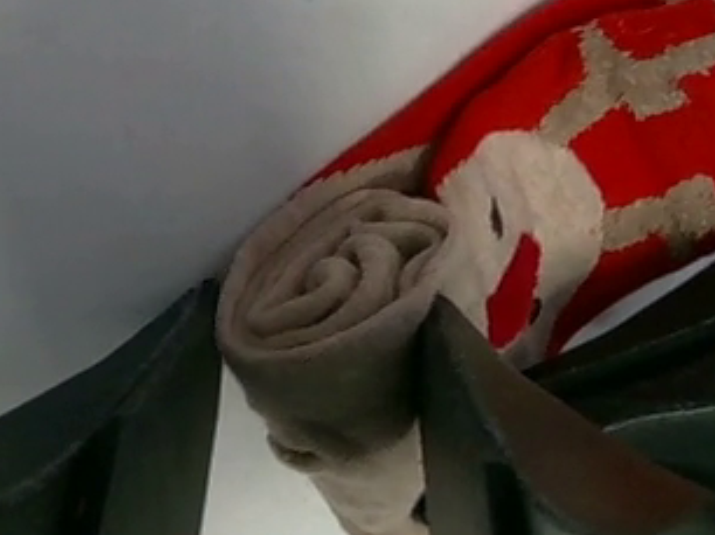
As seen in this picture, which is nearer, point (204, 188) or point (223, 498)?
point (204, 188)

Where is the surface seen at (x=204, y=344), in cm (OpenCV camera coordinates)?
(-2.1, 1.1, 12.9)

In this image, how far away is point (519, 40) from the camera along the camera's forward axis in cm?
15.2

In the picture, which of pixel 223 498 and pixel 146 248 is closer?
pixel 146 248

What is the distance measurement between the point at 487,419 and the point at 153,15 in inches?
2.61

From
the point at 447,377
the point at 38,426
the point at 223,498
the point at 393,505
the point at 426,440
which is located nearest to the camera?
the point at 38,426

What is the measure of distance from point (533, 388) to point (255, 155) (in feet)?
0.193

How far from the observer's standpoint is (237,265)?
14.5 cm

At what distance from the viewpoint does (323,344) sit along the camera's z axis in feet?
0.433

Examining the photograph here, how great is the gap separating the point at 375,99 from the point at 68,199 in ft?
0.165

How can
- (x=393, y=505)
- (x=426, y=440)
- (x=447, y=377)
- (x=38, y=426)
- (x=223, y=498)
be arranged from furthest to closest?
(x=223, y=498) > (x=393, y=505) > (x=426, y=440) > (x=447, y=377) > (x=38, y=426)

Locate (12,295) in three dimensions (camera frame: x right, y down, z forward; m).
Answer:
(-0.049, 0.004, 0.131)

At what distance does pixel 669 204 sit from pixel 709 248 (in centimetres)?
1.9

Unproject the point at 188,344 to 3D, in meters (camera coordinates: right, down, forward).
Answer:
(-0.022, 0.010, 0.119)

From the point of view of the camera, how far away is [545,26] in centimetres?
15.0

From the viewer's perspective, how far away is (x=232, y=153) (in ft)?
0.449

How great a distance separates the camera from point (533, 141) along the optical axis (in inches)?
6.32

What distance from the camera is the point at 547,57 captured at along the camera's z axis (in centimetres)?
15.4

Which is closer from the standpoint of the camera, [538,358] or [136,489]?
[136,489]

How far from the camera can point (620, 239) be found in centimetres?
18.6

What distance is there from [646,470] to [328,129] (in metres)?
0.081

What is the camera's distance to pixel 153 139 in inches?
5.03

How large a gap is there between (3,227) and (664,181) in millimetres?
122
